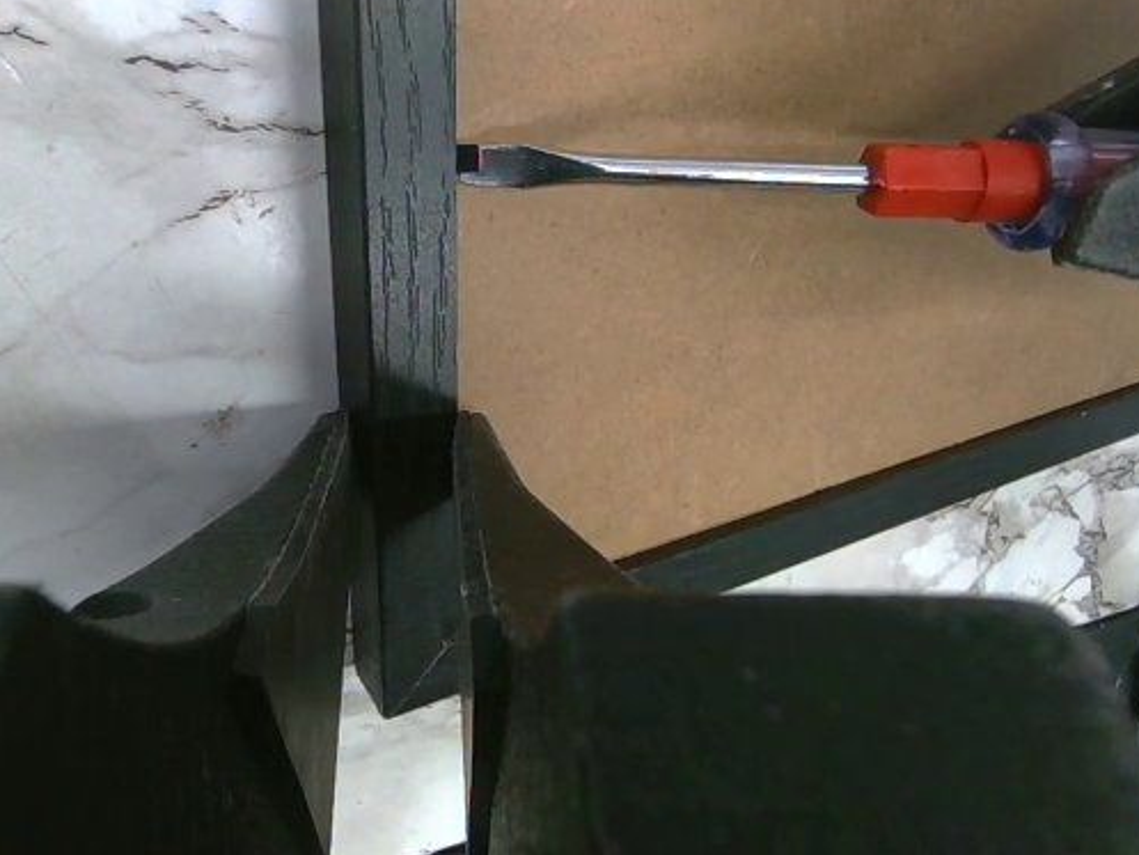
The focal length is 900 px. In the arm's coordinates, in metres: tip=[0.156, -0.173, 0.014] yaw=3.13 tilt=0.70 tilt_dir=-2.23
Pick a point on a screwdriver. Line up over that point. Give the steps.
Screwdriver: pixel (1020, 182)
Where the gripper would land: (393, 424)
Gap right in the picture ≈ 0.074 m
Gap up in the picture ≈ 0.044 m
Picture right, in the arm's axes = (cos(yaw), sin(yaw)) = (cos(3.13), sin(3.13)) = (-1.000, 0.012)
Picture up, in the arm's axes = (-sin(yaw), cos(yaw)) = (-0.012, -1.000)
Move = gap right · picture right + gap up · picture up = 0.074 · (-1.000, 0.012) + 0.044 · (-0.012, -1.000) = (-0.075, -0.043) m
New position = tip + move = (0.156, -0.173) + (-0.075, -0.043) = (0.081, -0.216) m
Length of the move = √((-0.075)² + (-0.043)²) = 0.086 m
Lined up before moving (within 0.02 m)? 0.086 ≥ 0.02, so no
